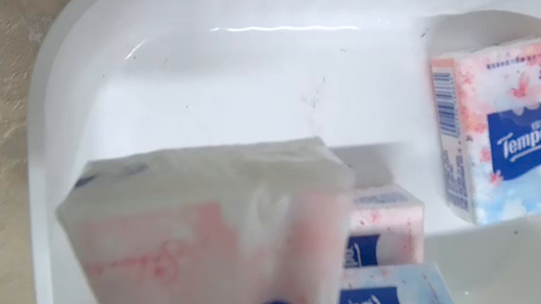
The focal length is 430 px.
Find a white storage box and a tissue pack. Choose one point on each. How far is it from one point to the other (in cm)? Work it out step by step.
White storage box: pixel (203, 49), depth ≈ 19.6 cm
Tissue pack: pixel (504, 89), depth ≈ 18.6 cm
Offset in the image plane ≈ 13.1 cm
Depth offset = 19.6 - 18.6 = 1.0 cm
Distance = √(offset in the image plane² + depth offset²) = √(13.1² + 1.0²) = 13.1 cm
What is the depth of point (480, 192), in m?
0.191
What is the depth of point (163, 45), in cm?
19.4
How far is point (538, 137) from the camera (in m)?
0.189
